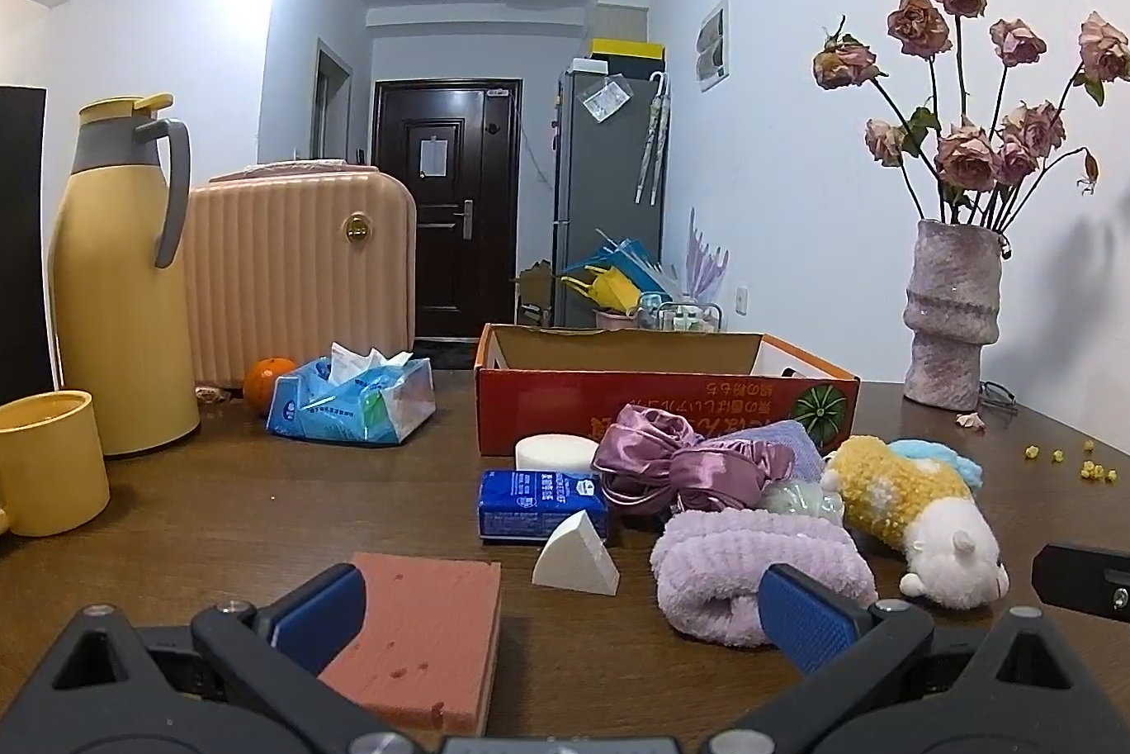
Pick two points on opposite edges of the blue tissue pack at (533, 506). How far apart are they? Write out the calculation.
Real span: about 7.3 cm
Endpoints: (478, 505), (606, 509)
Apparent span = sqrt((606 - 478)^2 + (509 - 505)^2) = 128 px
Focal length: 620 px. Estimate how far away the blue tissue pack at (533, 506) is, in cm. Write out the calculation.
Distance = focal length * real span / apparent span = 620 * 7.3 / 128 = 35.4 cm
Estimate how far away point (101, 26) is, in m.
2.043
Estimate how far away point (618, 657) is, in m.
0.261
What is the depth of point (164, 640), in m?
0.081
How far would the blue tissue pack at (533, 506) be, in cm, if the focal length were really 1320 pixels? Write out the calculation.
Distance = focal length * real span / apparent span = 1320 * 7.3 / 128 = 75.3 cm
